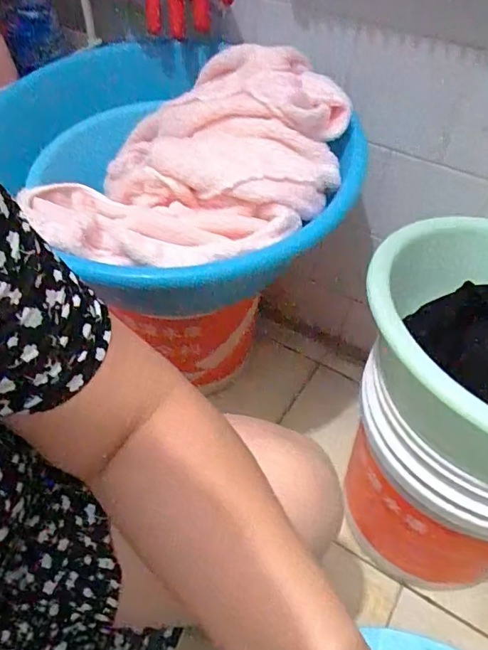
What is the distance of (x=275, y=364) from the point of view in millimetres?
1088

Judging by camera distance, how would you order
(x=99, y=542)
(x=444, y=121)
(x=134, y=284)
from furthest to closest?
(x=444, y=121) > (x=134, y=284) > (x=99, y=542)

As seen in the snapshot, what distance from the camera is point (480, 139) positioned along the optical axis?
0.682 meters

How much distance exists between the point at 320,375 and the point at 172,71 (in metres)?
0.619

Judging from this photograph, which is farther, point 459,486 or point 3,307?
point 459,486

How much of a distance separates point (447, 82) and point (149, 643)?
2.251 feet

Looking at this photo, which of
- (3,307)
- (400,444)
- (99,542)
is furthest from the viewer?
(400,444)

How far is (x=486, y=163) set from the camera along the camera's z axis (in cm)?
69.6

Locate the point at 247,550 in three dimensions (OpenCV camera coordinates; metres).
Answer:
(0.002, 0.119, 0.273)

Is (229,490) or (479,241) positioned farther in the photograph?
(479,241)

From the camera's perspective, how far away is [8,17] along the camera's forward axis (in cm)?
70.8

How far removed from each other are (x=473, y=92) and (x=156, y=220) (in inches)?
16.50

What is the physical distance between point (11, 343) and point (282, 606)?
18.8cm

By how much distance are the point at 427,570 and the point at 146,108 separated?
2.477ft

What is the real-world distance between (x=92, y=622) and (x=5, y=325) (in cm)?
26.4

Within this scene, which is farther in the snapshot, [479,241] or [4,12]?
[4,12]

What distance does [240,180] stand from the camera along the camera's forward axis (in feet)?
1.691

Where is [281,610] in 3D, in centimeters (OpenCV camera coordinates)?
(1.8, 14.0, 25.3)

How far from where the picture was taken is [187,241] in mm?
522

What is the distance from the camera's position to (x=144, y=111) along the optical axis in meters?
0.696

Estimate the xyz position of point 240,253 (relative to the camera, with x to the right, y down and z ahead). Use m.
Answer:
(-0.004, -0.069, 0.499)

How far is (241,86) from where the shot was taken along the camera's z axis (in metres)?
0.585

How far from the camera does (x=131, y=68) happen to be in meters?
0.770
